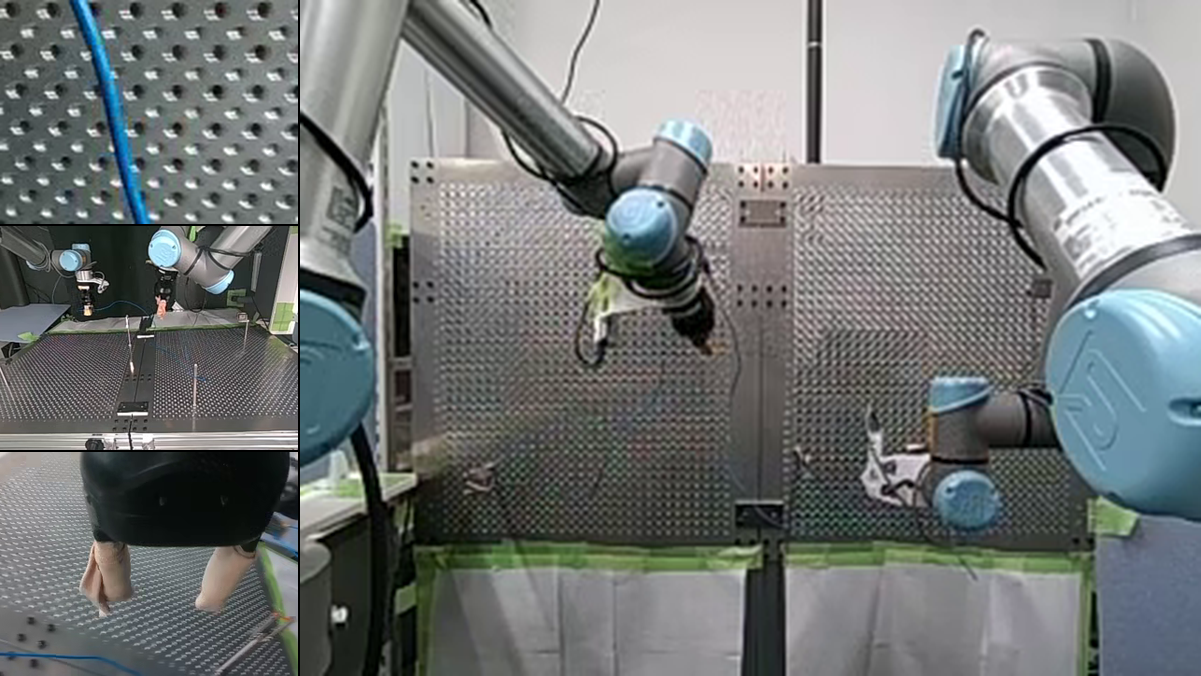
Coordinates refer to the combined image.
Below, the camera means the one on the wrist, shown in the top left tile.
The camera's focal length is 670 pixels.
From the lens, the spot at [1, 55] is about 13.4 inches away.
The spot at [269, 52] is at a depth of 12.8 inches.
The range from the camera to the spot at [171, 184] is 14.0 inches.
As the crow flies, the spot at [151, 115] to the spot at [137, 61] is 1.1 inches.
